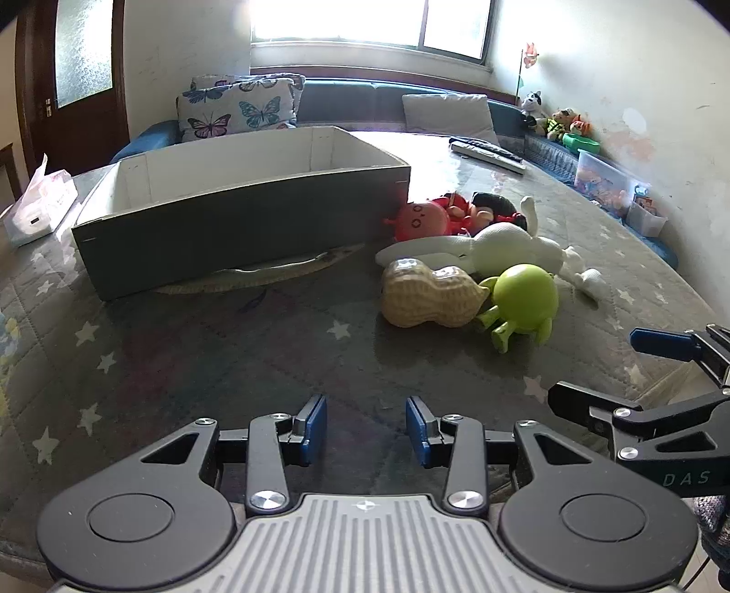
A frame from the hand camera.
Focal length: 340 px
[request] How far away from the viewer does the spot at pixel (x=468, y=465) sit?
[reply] approx. 0.077 m
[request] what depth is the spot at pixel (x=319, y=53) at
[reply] approx. 1.908 m
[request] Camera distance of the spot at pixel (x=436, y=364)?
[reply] approx. 0.206 m
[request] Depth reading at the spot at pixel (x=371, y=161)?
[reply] approx. 0.322 m
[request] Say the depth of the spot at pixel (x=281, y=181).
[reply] approx. 0.220 m
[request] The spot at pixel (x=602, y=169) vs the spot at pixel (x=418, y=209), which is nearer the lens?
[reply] the spot at pixel (x=418, y=209)
